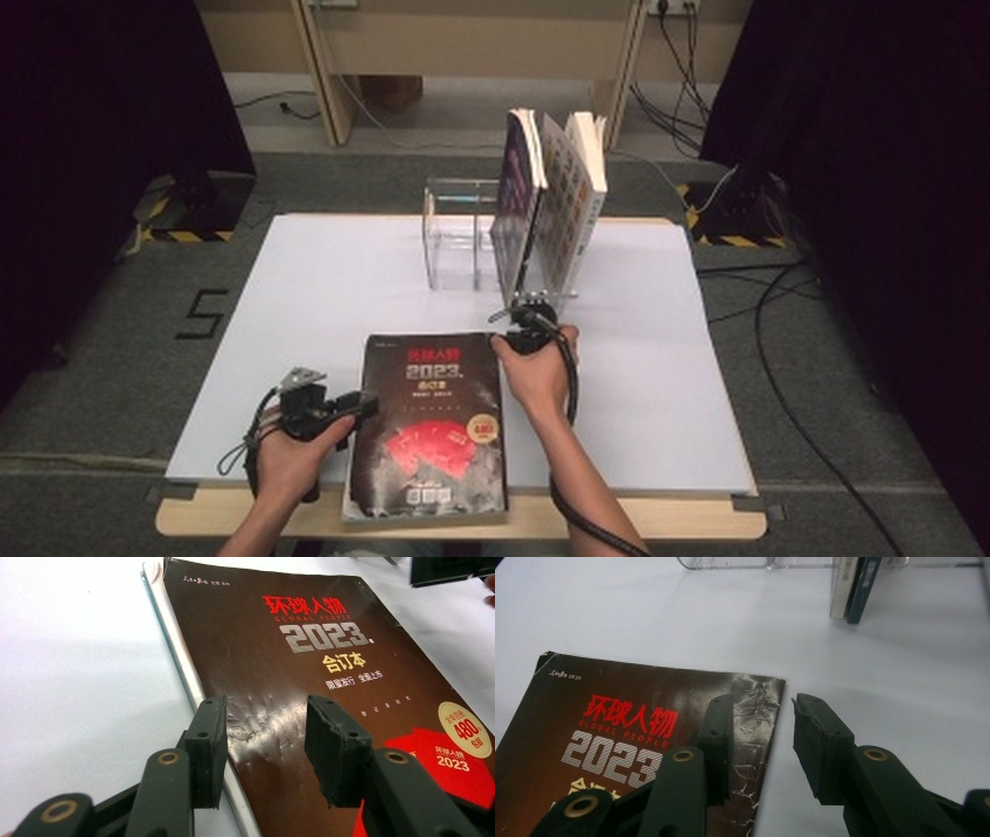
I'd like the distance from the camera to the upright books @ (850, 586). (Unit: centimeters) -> Roughly 12 cm from the viewpoint.
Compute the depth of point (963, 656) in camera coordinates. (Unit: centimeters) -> The camera is 12 cm from point (963, 656).
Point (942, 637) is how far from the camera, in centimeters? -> Close to 13 cm.
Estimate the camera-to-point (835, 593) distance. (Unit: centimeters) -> 13 cm from the camera.
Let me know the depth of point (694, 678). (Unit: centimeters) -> The camera is 16 cm from point (694, 678).
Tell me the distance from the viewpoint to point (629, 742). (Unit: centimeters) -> Close to 16 cm.
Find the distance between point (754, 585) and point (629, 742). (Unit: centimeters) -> Best guess: 14 cm.
